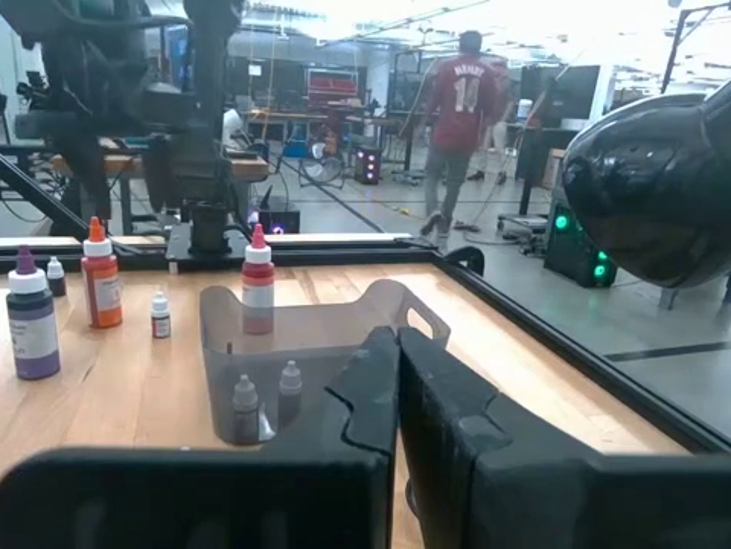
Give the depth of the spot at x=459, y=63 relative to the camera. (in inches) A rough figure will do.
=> 129 in
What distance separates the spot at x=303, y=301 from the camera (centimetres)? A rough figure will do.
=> 66 cm
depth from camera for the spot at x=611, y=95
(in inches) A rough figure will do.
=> 152 in
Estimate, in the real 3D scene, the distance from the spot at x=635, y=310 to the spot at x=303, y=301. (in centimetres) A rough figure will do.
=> 278 cm
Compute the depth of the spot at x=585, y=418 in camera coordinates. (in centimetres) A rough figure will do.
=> 45 cm
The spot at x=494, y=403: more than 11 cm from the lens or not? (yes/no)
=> No
